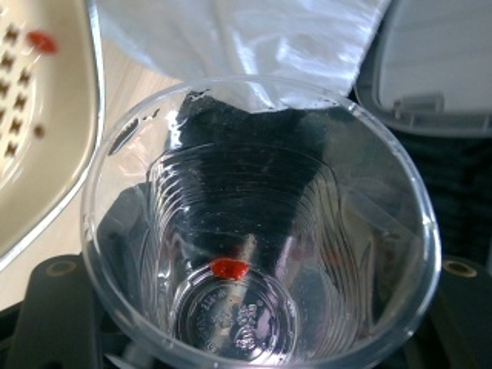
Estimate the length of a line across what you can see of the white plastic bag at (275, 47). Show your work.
Actual span ≈ 14.7 cm
Endpoints: (120, 47), (368, 47)
Span in pixels = 368 - 120 = 248 px
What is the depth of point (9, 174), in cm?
15.5
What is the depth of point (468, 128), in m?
0.210
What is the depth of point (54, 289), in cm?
6.8
